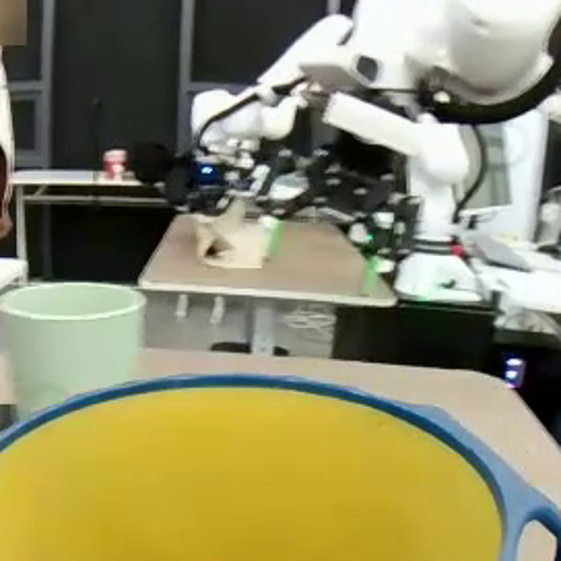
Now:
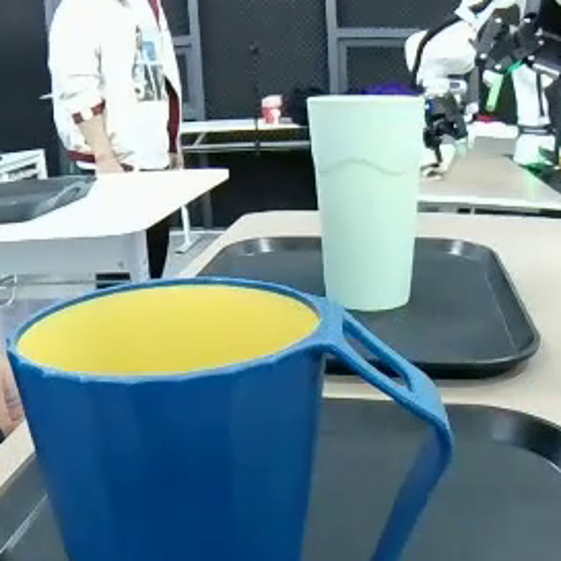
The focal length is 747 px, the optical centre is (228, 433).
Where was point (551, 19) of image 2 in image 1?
[349, 154]
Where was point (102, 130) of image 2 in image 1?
out of view
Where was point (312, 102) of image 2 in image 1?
[4, 309]
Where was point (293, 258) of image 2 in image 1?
hidden
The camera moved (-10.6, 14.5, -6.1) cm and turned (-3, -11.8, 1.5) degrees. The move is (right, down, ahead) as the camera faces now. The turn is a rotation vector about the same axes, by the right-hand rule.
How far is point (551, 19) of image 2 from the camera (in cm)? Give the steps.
In image 1: (349, 154)
Lens distortion: too large to triangulate
Estimated depth ≈ 63.1 cm
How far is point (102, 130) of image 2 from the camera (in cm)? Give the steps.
In image 1: out of view, so can't triangulate
Estimated depth ≈ 224.9 cm
